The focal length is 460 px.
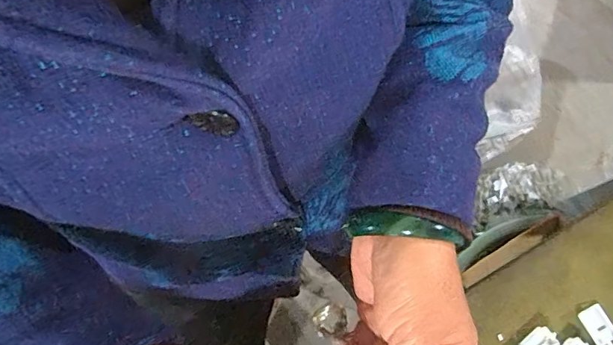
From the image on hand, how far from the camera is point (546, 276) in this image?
13.30 inches

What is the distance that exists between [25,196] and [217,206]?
90 mm

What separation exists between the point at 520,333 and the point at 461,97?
19.3 cm

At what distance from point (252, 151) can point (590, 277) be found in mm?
282

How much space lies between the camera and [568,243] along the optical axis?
343mm

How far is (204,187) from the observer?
0.825ft

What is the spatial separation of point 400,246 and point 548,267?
0.184 m

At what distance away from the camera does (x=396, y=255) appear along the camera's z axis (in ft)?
0.760

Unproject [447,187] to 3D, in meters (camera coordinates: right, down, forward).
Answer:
(0.075, 0.008, 0.234)

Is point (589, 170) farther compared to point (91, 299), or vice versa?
point (589, 170)

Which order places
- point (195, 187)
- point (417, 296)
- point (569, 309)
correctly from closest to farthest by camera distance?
point (417, 296), point (195, 187), point (569, 309)

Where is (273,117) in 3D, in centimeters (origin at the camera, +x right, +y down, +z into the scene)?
(-1.6, -2.7, 23.4)

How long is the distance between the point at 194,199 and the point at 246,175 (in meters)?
0.034

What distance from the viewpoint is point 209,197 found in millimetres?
257

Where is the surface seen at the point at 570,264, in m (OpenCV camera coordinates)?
(0.209, 0.073, 0.337)

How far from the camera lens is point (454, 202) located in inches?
9.20

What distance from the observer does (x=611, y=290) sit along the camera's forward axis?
326 millimetres

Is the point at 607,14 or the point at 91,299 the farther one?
the point at 607,14

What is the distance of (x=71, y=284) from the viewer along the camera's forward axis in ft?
0.891

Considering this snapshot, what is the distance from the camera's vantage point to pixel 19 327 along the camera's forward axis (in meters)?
0.247

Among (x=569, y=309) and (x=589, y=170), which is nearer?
(x=569, y=309)

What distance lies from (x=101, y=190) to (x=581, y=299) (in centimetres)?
33.8

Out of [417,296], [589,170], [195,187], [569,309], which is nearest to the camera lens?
[417,296]
